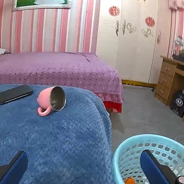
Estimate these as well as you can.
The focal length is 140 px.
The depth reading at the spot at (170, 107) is 186cm.
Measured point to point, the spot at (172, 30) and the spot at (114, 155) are 316cm apart.
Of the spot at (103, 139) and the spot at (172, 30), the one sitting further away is the spot at (172, 30).
